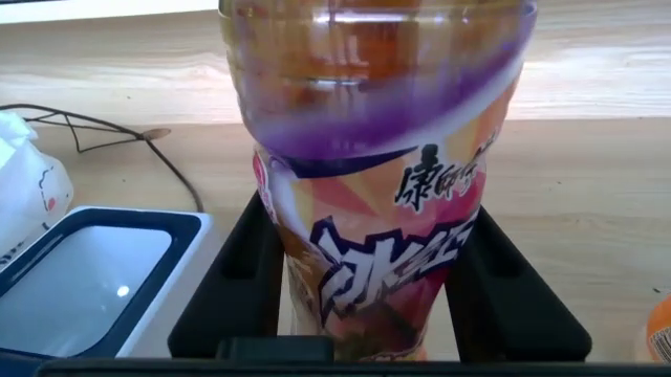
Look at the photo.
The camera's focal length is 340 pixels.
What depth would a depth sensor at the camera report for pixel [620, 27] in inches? 14.5 inches.
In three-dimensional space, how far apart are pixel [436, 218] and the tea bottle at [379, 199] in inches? 0.6 inches.
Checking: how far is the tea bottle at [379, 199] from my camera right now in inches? 2.8 inches.
